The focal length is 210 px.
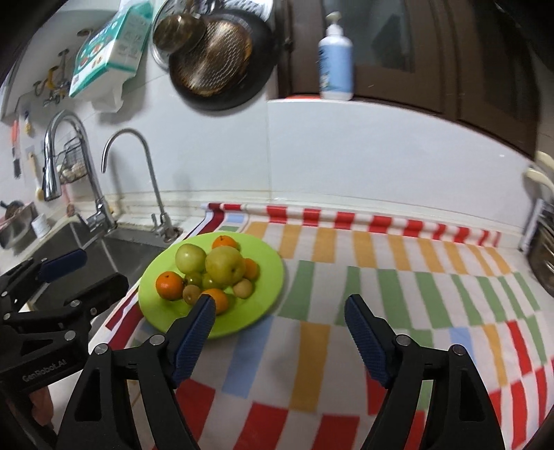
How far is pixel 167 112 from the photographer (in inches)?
14.67

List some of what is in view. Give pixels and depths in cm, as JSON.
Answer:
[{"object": "striped mat", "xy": [380, 294], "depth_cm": 27.2}, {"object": "lime green plate", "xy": [263, 276], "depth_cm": 29.7}]

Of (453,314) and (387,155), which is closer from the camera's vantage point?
(453,314)

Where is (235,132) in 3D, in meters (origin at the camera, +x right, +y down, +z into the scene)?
(-0.088, -0.208, 0.379)

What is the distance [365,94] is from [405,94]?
92mm

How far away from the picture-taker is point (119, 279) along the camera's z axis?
11.2cm

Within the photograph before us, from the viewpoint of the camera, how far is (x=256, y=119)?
1.170 ft

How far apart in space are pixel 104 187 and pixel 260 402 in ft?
2.574

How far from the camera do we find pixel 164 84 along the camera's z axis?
33.2 centimetres

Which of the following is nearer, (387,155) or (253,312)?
(253,312)

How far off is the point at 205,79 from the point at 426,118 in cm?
40.4

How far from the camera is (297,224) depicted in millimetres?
436

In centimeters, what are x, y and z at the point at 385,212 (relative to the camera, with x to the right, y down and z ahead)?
(21.0, -5.2, 38.8)

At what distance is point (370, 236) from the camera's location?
1.283ft

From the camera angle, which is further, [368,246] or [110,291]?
[368,246]

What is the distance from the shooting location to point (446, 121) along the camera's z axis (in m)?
0.266

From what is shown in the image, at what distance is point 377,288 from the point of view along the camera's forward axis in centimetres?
28.2

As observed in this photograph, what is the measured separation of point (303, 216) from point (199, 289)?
24.8 centimetres
